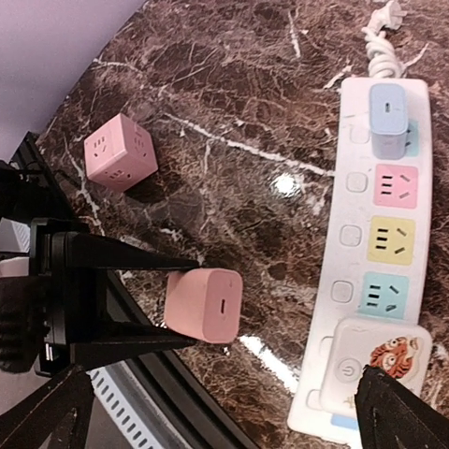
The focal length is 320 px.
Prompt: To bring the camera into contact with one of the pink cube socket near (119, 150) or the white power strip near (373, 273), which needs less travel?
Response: The white power strip.

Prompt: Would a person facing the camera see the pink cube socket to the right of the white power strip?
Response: Yes.

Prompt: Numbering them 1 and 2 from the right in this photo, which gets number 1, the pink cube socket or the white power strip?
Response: The white power strip.

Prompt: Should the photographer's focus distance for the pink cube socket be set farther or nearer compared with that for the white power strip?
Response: Farther.

